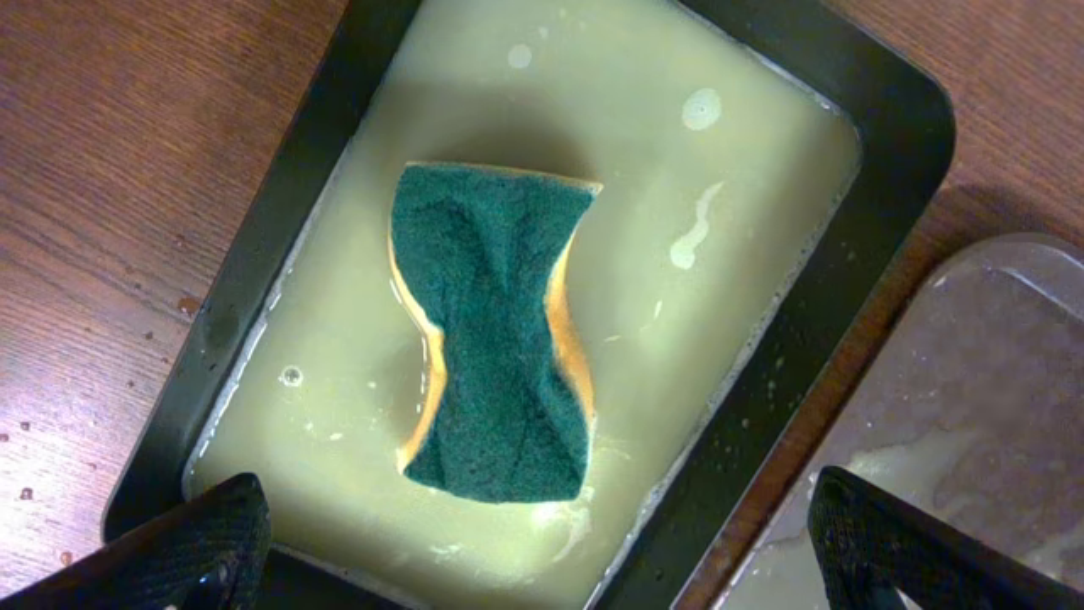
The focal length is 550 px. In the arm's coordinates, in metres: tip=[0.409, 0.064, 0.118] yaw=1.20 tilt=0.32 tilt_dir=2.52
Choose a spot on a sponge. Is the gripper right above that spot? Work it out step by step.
Sponge: at (495, 331)
Going straight down, the gripper lands at: (517, 367)
Offset right in the picture: about -0.008 m
Offset up in the picture: about 0.012 m
Picture right, in the arm's axes = (cos(yaw), sin(yaw)) = (cos(1.20), sin(1.20)) = (0.362, 0.932)
Picture up, in the arm's axes = (-sin(yaw), cos(yaw)) = (-0.932, 0.362)
Move = offset right * picture right + offset up * picture up = -0.008 * (0.362, 0.932) + 0.012 * (-0.932, 0.362) = (-0.014, -0.003) m
Goal = tip + move = (0.409, 0.064) + (-0.014, -0.003) = (0.395, 0.061) m
Length of the move = sqrt((-0.014)^2 + (-0.003)^2) = 0.014 m
Lined up (within 0.02 m)? 0.014 < 0.02, so yes
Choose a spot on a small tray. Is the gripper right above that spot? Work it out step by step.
Small tray: at (890, 126)
Going straight down, the gripper lands at: (517, 367)
Offset right in the picture: about 0.134 m
Offset up in the picture: about 0.085 m
Picture right, in the arm's axes = (cos(yaw), sin(yaw)) = (cos(1.20), sin(1.20)) = (0.362, 0.932)
Picture up, in the arm's axes = (-sin(yaw), cos(yaw)) = (-0.932, 0.362)
Move = offset right * picture right + offset up * picture up = 0.134 * (0.362, 0.932) + 0.085 * (-0.932, 0.362) = (-0.031, 0.156) m
Goal = tip + move = (0.409, 0.064) + (-0.031, 0.156) = (0.378, 0.220) m
Length of the move = sqrt((-0.031)^2 + 0.156^2) = 0.159 m
Lined up (within 0.02 m)? 0.159 >= 0.02, so no
